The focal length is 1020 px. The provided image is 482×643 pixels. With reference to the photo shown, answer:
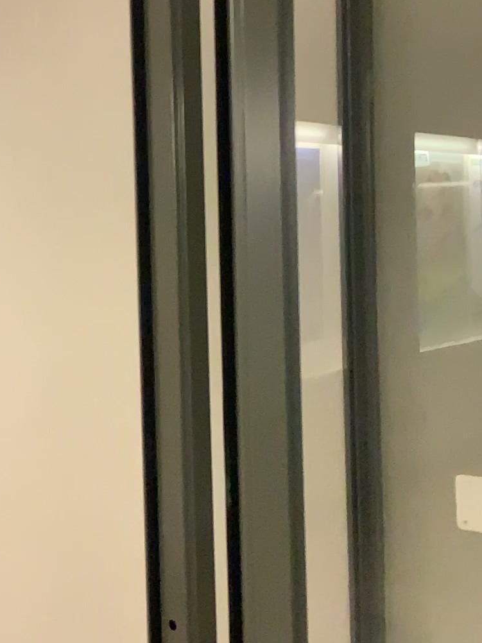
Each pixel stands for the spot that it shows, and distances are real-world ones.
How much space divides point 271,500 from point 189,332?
0.74ft

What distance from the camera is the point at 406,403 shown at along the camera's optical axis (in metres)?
1.21

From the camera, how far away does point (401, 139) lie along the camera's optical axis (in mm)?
1158

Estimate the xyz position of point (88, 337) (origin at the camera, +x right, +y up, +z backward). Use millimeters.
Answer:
(-397, -41, -2651)

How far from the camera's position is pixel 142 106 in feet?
4.00

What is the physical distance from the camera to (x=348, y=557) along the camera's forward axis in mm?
1203

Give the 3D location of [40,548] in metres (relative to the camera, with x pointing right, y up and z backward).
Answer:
(-0.55, -0.62, -2.82)

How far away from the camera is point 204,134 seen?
1.17 metres

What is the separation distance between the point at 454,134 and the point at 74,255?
136cm

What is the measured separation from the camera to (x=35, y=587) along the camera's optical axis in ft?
9.32

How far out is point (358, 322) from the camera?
117cm

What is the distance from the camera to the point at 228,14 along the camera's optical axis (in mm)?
1120

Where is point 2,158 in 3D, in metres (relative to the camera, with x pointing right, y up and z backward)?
(-0.66, 0.45, -2.78)

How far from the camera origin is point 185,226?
1218 mm
